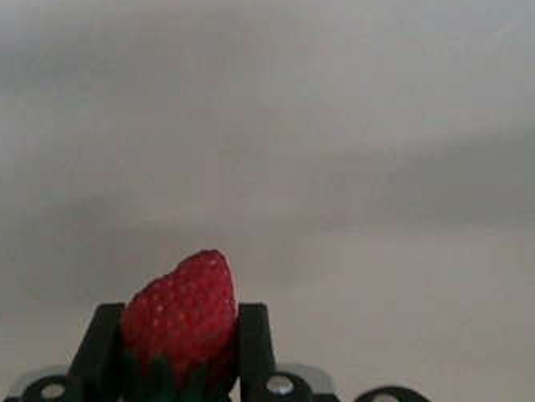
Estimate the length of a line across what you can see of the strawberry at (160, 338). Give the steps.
Physical size ≈ 2.5 cm
Endpoints: (121, 338), (234, 338)
Size in pixels = 234 - 121 = 113 px
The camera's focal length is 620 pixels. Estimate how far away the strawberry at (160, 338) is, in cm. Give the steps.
Distance from the camera = focal length · physical size / size in pixels = 620 · 2.5 / 113 = 13.7 cm
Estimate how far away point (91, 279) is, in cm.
25.9
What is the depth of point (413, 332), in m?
0.252
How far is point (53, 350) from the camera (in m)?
0.267
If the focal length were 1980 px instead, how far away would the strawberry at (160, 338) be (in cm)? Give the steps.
Distance from the camera = focal length · physical size / size in pixels = 1980 · 2.5 / 113 = 43.8 cm
